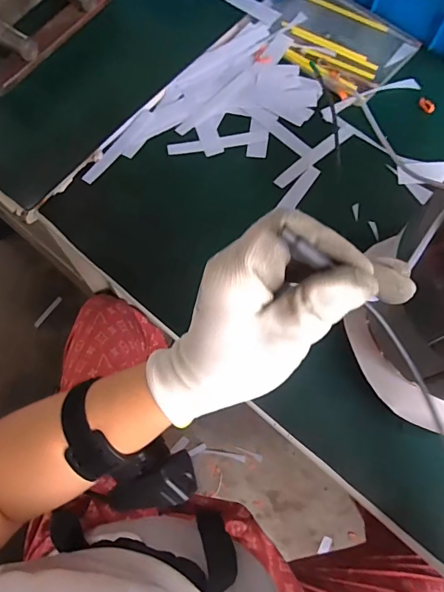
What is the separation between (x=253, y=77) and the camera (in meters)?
0.49

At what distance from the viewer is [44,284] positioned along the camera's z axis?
4.148 ft

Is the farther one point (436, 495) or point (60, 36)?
point (60, 36)

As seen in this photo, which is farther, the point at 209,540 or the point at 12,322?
the point at 12,322

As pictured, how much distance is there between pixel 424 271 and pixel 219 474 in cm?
91.9

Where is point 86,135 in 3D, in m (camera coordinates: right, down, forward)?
(-0.158, -0.185, 0.473)

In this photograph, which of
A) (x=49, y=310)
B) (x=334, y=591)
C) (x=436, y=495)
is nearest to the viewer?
(x=436, y=495)

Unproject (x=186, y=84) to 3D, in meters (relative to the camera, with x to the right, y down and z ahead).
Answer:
(-0.042, -0.245, 0.487)

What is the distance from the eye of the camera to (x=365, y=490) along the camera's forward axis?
0.35 metres

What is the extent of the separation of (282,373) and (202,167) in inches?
11.59

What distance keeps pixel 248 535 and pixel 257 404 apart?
204mm

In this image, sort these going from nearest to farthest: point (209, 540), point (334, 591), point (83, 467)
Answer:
1. point (83, 467)
2. point (209, 540)
3. point (334, 591)

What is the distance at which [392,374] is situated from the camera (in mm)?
367

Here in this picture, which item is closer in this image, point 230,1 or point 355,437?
point 355,437

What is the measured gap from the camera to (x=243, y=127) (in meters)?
0.47

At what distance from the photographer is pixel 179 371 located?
0.23 m

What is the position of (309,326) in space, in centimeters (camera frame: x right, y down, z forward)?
(4.1, 1.5, 19.9)

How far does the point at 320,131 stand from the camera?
18.36 inches

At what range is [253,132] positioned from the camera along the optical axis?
467 mm

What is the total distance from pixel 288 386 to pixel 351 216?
0.19 m

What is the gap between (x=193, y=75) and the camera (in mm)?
491

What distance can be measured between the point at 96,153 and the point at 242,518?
1.508ft

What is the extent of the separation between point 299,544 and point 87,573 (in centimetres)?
89.5
